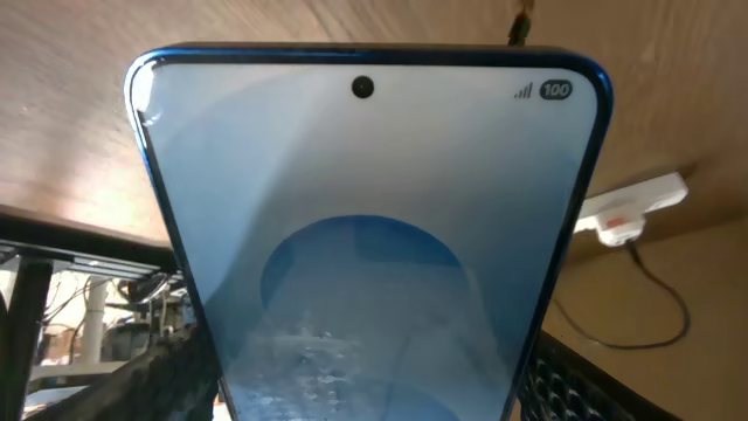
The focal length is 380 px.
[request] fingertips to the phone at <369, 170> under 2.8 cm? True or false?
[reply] False.
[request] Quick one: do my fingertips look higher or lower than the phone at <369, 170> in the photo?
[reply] Lower.
